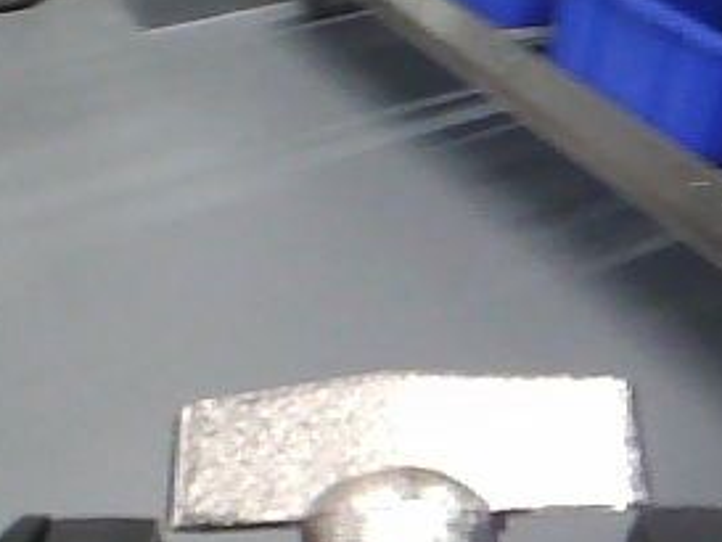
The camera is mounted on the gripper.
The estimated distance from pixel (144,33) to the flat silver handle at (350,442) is 2.5 meters.
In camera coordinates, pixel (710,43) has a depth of 1.5 meters.
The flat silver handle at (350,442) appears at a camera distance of 0.2 meters.
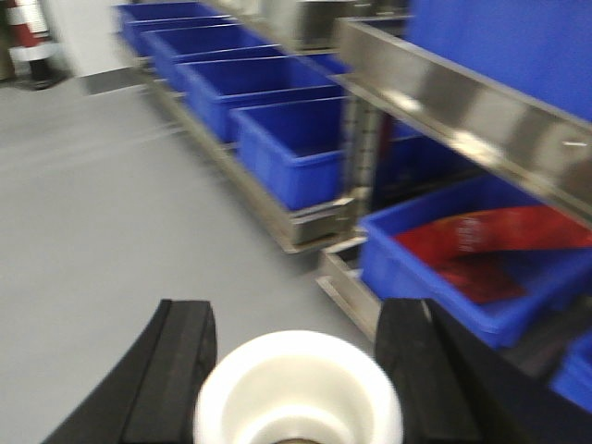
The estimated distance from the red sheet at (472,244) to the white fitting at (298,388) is 1.0 meters.
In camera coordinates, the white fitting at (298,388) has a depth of 0.1 meters.
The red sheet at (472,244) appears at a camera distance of 1.0 meters.
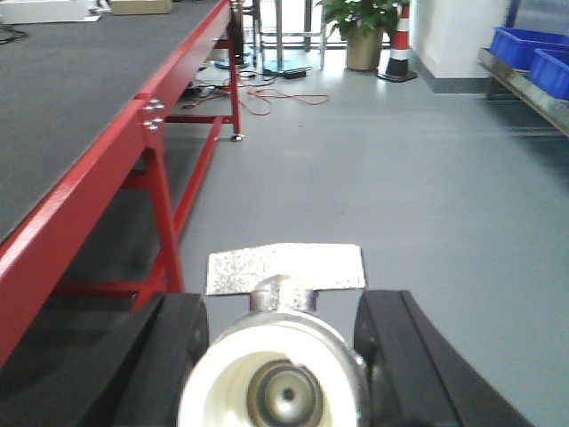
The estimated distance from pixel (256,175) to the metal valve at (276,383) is 2.1 meters.
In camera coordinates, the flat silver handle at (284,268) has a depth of 0.2 meters.
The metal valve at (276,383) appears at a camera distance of 0.1 meters.
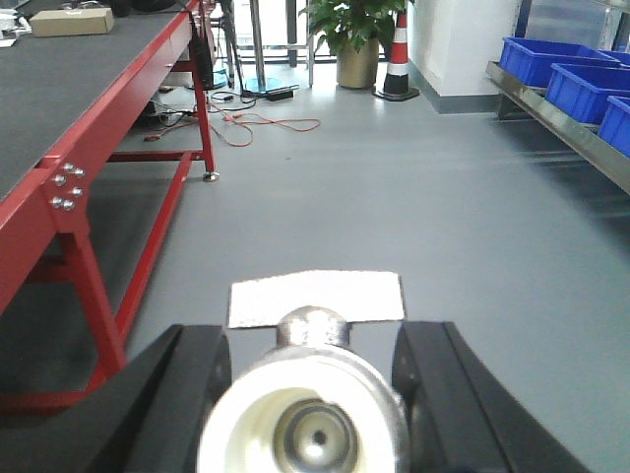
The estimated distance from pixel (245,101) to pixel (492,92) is 1.5 meters.
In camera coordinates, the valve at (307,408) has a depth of 0.1 meters.
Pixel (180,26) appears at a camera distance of 1.7 meters.
